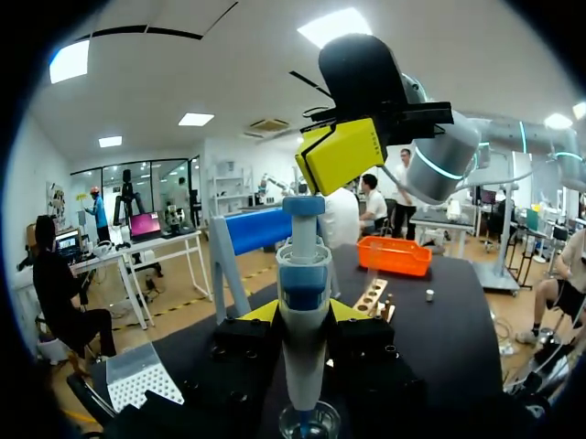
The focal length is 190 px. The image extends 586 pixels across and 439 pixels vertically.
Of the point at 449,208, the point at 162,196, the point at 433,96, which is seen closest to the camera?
the point at 449,208

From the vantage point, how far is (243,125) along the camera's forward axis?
12.571 feet

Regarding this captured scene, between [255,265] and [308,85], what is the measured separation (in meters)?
2.797

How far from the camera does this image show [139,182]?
3.814m

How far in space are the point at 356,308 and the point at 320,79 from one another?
111.30 inches

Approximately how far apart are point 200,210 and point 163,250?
2.225 meters

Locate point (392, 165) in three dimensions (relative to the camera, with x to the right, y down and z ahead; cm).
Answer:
(237.8, -167.5, 458.0)

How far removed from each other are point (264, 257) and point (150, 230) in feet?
6.039

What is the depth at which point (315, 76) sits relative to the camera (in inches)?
79.43

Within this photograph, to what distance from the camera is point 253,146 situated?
16.945ft

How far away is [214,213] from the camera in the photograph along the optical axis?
4.448m

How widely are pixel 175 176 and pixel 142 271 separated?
342.9 centimetres

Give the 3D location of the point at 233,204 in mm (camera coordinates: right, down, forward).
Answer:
(-1796, -638, 4781)

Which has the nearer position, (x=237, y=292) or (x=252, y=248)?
(x=237, y=292)

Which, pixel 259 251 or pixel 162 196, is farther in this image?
pixel 162 196

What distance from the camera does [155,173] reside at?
4154 mm

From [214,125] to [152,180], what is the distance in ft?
8.236

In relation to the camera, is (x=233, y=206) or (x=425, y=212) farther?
(x=233, y=206)

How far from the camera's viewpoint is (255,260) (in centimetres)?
297.0

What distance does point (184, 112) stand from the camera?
2533 mm

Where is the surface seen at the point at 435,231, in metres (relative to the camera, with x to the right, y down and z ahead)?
(2.233, 0.047, 2.727)

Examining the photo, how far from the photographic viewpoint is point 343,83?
0.428ft

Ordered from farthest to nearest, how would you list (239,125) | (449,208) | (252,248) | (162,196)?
(162,196) > (239,125) > (449,208) > (252,248)
